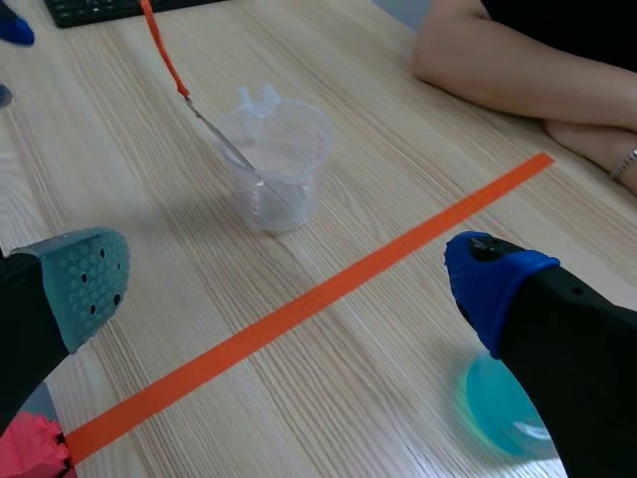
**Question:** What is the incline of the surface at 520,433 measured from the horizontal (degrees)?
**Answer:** Roughly 82°.

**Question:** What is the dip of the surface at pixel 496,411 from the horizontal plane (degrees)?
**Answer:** Roughly 85°.

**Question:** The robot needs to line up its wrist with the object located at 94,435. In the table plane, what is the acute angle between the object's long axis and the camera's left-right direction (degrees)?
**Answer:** Roughly 35°.

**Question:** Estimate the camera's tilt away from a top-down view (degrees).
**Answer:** Roughly 35°.

